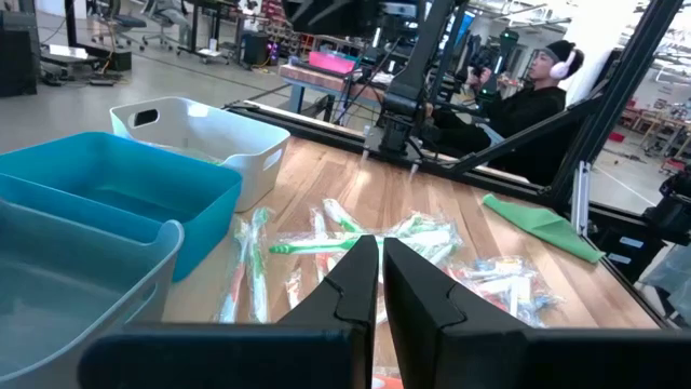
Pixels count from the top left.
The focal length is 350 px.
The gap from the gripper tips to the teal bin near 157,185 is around 386 mm.
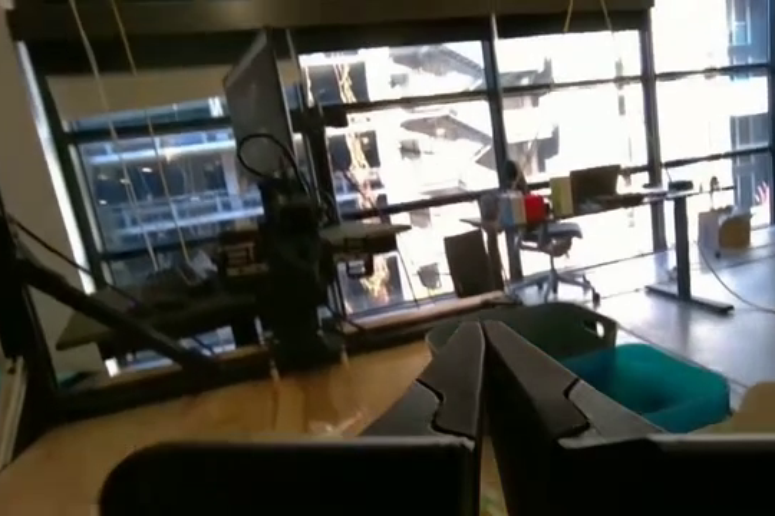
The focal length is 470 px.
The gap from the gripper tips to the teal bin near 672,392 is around 406 mm.
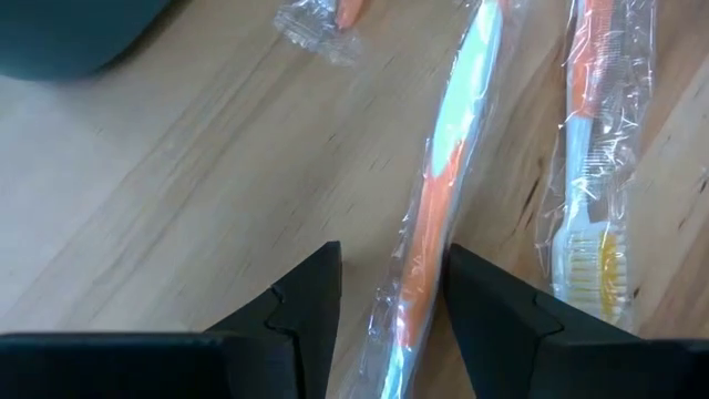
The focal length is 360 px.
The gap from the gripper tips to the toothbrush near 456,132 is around 50 mm.
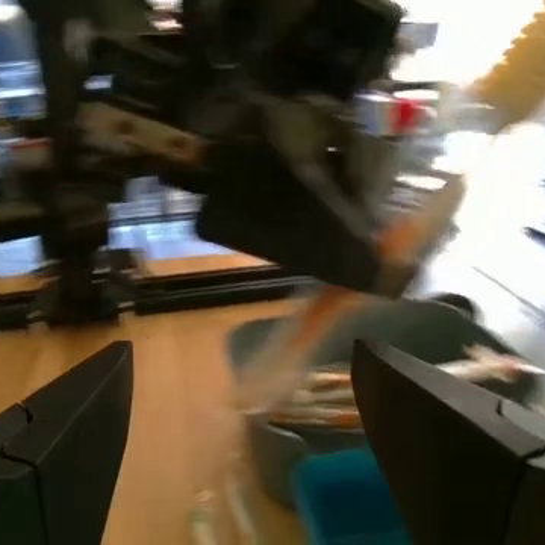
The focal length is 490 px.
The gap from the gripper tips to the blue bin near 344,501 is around 238 mm.
